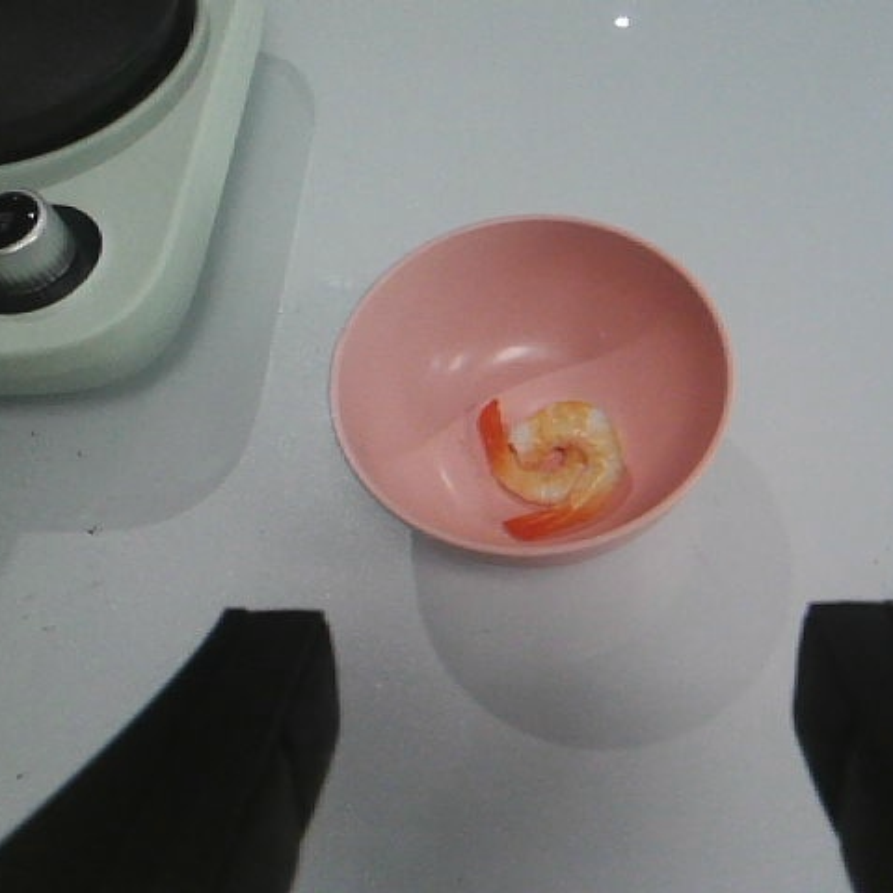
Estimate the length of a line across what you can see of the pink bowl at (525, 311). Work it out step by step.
Actual size ≈ 13.2 cm
Opposite edges: (347, 324), (714, 447)
Size in the image = √((714 - 347)² + (447 - 324)²) = 387 px
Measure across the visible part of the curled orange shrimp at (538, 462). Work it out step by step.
Actual size ≈ 4.9 cm
Opposite edges: (493, 475), (618, 442)
Size in the image = √((618 - 493)² + (475 - 442)²) = 129 px
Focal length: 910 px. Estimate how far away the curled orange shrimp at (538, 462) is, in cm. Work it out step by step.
Distance = focal length × actual size / size in the image = 910 × 4.9 / 129 = 34.6 cm
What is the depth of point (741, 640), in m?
0.319
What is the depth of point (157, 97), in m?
0.375
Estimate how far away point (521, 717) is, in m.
0.308
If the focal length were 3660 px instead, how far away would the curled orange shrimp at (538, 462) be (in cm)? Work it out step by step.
Distance = focal length × actual size / size in the image = 3660 × 4.9 / 129 = 139.0 cm
